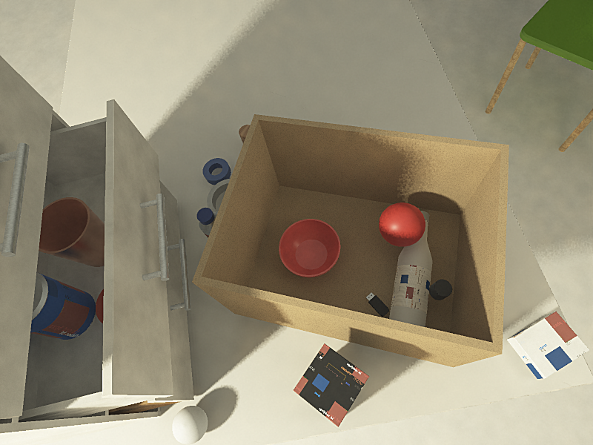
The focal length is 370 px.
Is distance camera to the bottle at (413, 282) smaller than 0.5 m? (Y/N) N
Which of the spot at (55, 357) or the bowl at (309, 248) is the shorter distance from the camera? spot at (55, 357)
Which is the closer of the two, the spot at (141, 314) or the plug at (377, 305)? spot at (141, 314)
